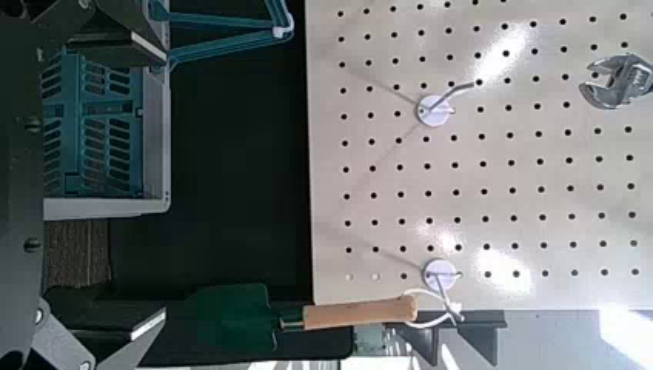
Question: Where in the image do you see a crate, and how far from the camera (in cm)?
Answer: (100, 124), 28.8 cm

